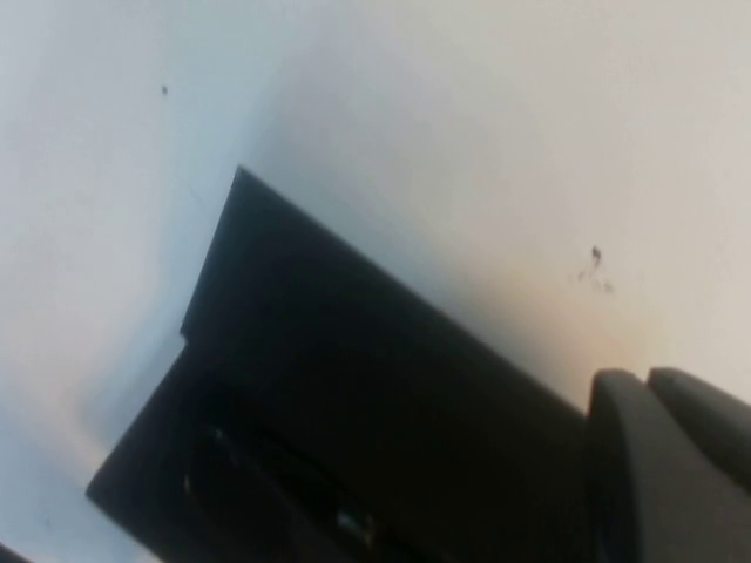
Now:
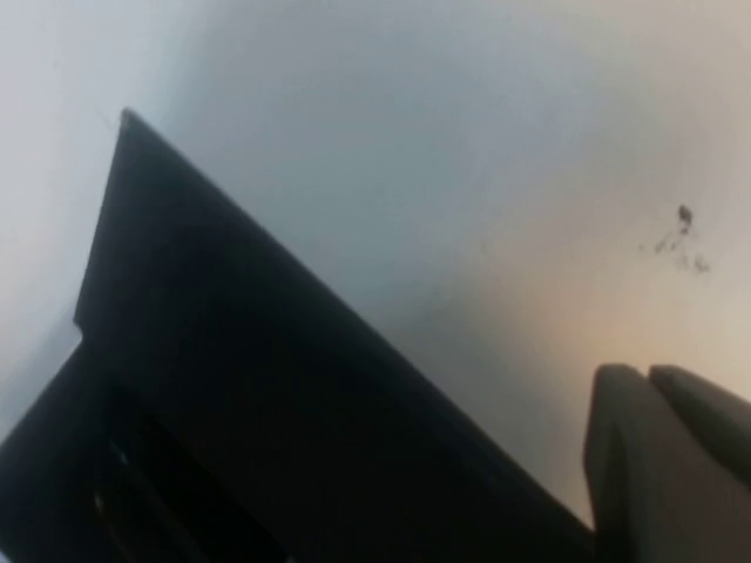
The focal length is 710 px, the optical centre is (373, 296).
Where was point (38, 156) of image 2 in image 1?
[129, 240]
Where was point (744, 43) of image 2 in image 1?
[632, 165]
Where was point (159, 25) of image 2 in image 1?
[229, 148]
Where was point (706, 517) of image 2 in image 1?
on the gripper
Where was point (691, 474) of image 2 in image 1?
on the gripper
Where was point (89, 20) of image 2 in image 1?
[175, 143]
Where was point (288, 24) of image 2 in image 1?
[326, 149]
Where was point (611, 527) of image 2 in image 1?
on the gripper
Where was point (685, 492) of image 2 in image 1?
on the gripper
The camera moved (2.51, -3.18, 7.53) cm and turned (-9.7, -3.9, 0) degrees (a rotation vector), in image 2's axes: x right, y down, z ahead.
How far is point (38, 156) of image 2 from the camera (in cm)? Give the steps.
Match in image 1: (129, 240)
Lens distortion: small
Corrected for the turn = (129, 240) rotated by (9.7, 3.9, 0) degrees = (176, 119)
Parallax in x = 176 - 38 = 138 px
Pixels from centre = 176 - 373 = -197 px
Depth = (focal length * move right - pixels from centre * move ahead) / parallax = (710 * 2.51 - (-197) * 7.53) / 138 = (1782.1 - (-1483.41)) / 138 = 3265.51 / 138 = 23.7 cm
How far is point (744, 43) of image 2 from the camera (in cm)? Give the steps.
Match in image 1: (632, 165)
Lens distortion: small
Corrected for the turn = (632, 165) rotated by (9.7, 3.9, 0) degrees = (703, 30)
Parallax in x = 703 - 744 = -41 px
Pixels from centre = 703 - 373 = 330 px
Depth = (focal length * move right - pixels from centre * move ahead) / parallax = (710 * 2.51 - 330 * 7.53) / (-41) = (1782.1 - 2484.9) / (-41) = -702.8 / (-41) = 17.1 cm
